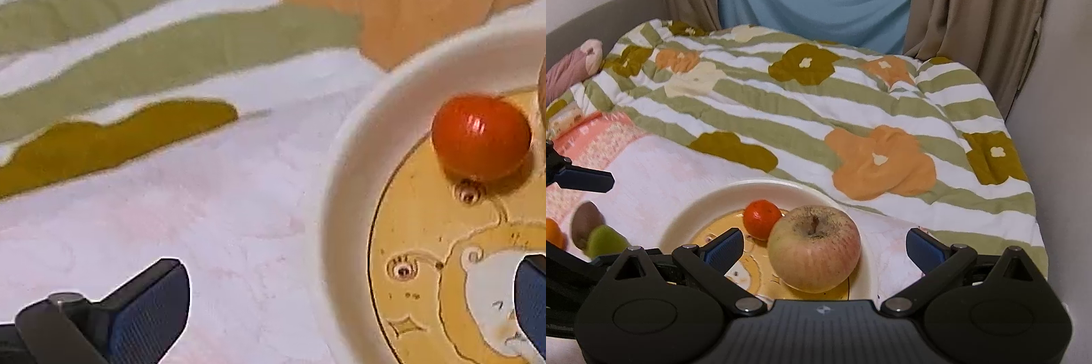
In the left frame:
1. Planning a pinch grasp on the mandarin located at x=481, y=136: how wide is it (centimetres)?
About 3.8 centimetres
